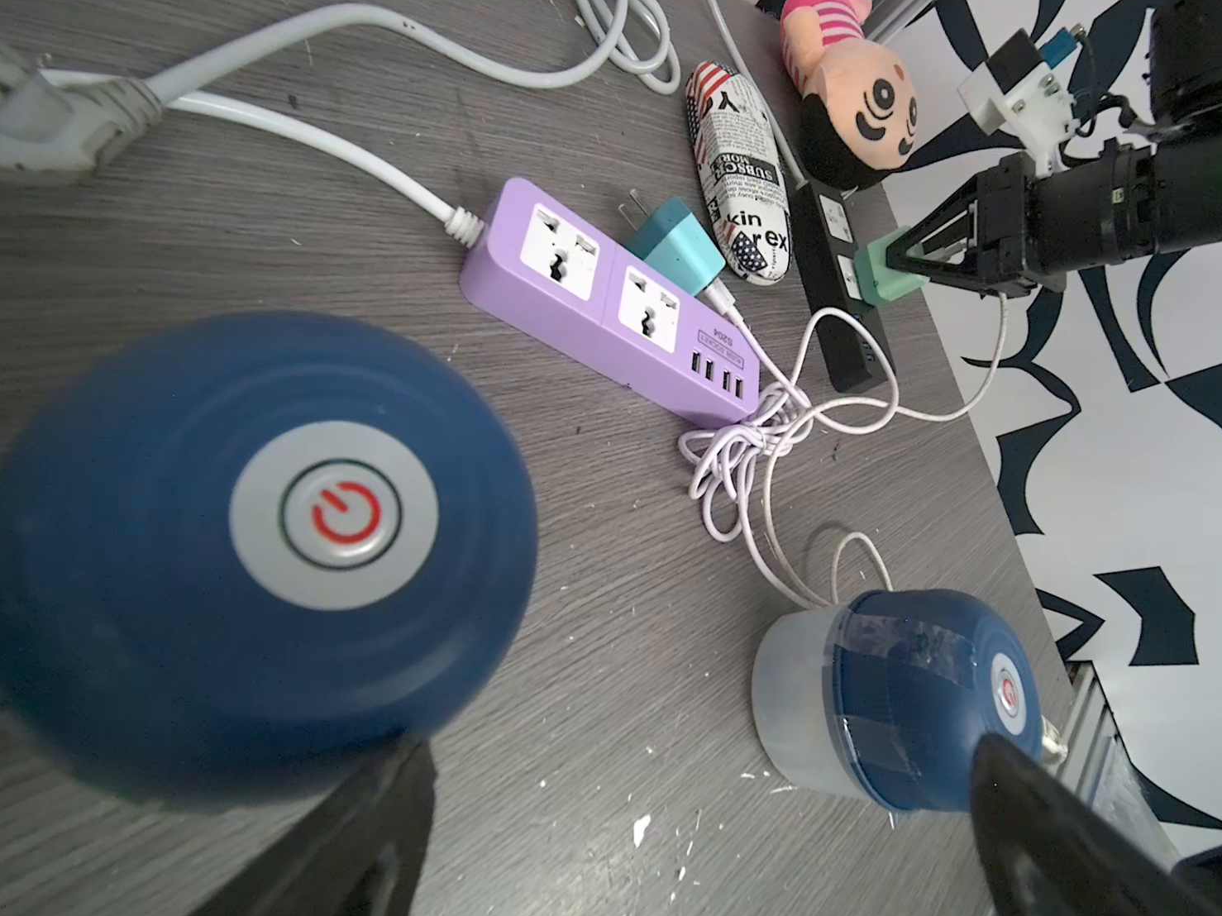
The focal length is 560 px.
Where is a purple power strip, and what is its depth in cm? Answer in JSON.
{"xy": [550, 274], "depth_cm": 24.2}
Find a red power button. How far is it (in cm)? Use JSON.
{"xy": [351, 487], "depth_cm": 9.2}
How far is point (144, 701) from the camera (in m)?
0.072
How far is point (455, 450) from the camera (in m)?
0.108
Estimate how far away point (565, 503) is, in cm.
24.9
